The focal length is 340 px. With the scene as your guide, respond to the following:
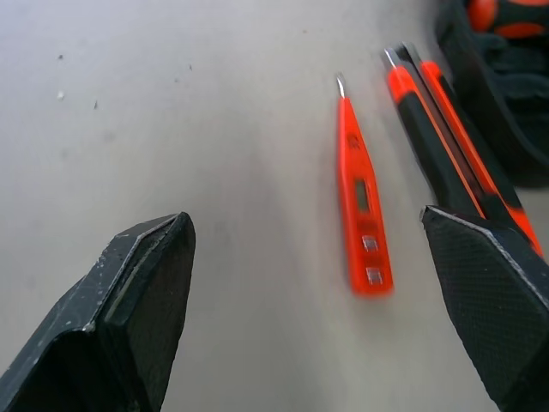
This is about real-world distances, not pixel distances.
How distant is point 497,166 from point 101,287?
180 millimetres

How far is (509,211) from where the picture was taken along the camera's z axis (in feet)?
0.517

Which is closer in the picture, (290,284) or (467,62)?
(290,284)

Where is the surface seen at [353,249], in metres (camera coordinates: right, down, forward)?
(0.034, 0.018, 0.146)

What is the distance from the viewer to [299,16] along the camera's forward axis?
199mm

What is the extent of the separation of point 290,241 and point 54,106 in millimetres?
127

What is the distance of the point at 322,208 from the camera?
15.7 cm

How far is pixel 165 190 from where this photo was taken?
15.0cm

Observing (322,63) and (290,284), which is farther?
(322,63)

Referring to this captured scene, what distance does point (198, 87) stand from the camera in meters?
0.171

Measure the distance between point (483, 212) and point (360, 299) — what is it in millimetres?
73

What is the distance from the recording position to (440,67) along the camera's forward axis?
7.71 inches

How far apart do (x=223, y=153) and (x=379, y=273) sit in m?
0.089

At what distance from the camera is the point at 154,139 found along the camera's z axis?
158 mm

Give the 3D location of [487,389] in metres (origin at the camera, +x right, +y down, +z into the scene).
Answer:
(0.045, 0.039, 0.071)

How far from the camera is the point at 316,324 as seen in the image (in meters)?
0.138

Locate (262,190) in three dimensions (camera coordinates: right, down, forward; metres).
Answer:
(-0.006, -0.007, 0.156)

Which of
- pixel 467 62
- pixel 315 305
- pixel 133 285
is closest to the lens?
pixel 133 285

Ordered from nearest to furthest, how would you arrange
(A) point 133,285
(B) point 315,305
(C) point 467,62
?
(A) point 133,285
(B) point 315,305
(C) point 467,62

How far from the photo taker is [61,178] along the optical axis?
14.5 centimetres

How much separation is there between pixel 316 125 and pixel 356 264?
0.073 metres

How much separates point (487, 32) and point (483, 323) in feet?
0.643

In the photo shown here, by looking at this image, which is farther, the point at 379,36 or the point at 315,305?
the point at 379,36
